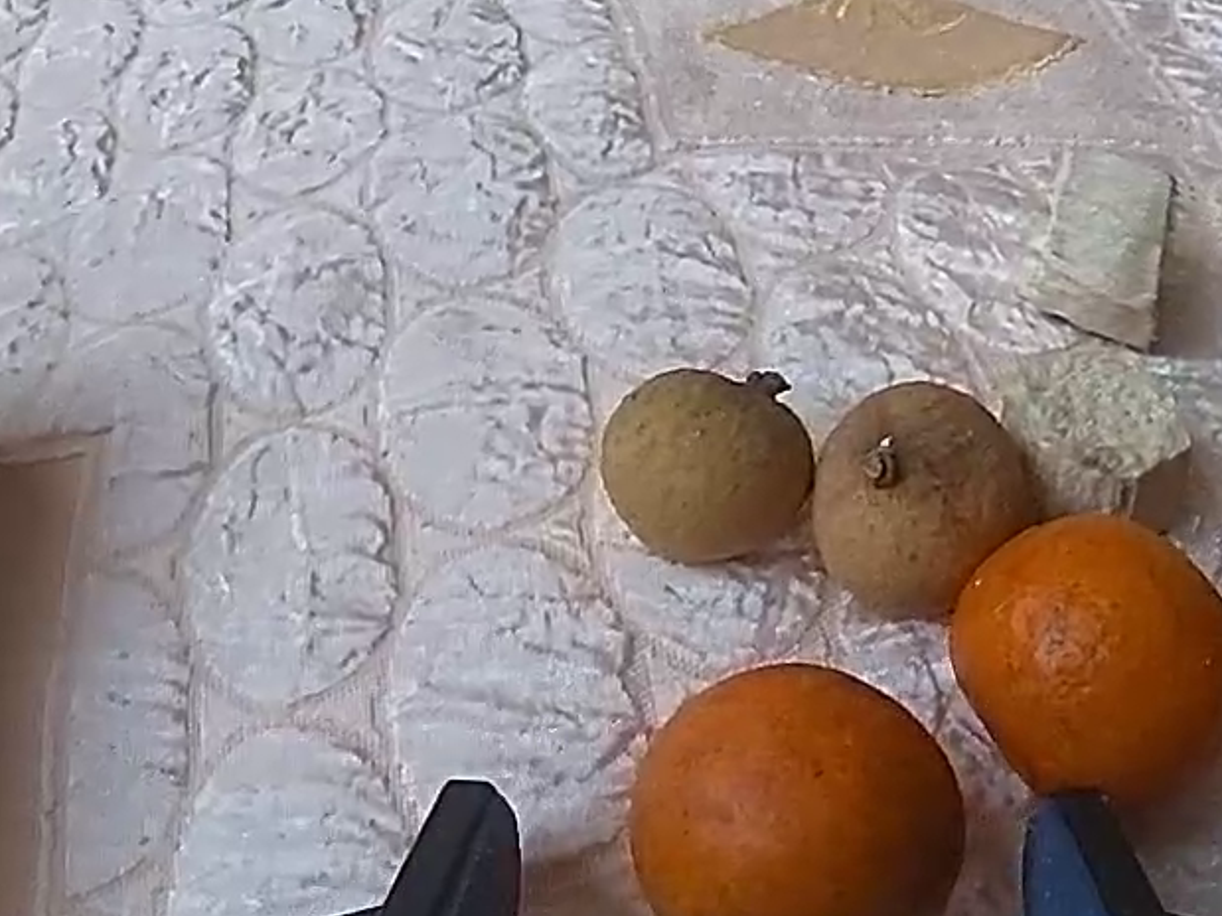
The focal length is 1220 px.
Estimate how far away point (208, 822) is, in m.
0.129
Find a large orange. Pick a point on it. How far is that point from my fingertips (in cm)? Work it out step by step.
Where the fingertips would meet: at (764, 847), depth ≈ 13.1 cm
Large orange: at (1094, 650), depth ≈ 11.8 cm
Ahead = object depth − fingertip depth = 11.8 − 13.1 = -1.3 cm
Right of the fingertips ≈ 3.3 cm
Down from the fingertips ≈ -2.3 cm
Straight-line distance = √(ahead² + right² + down²) = √((-1.3)² + 3.3² + (-2.3)²) = 4.2 cm
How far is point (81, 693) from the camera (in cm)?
13.6
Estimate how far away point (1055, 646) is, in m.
0.120
